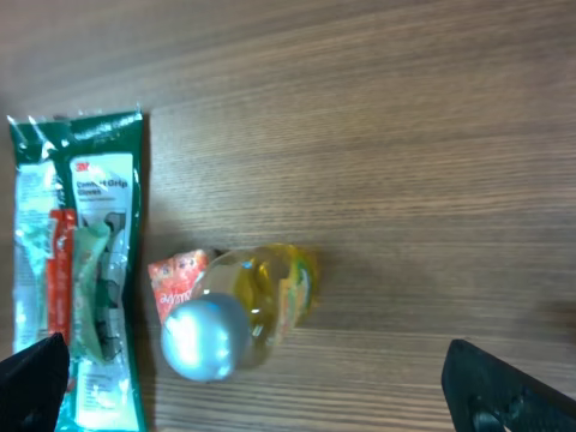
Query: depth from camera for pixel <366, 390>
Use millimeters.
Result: 289 mm
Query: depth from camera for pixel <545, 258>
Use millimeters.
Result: 267 mm
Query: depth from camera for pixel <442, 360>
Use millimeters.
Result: 278 mm
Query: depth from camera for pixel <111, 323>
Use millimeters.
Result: 317 mm
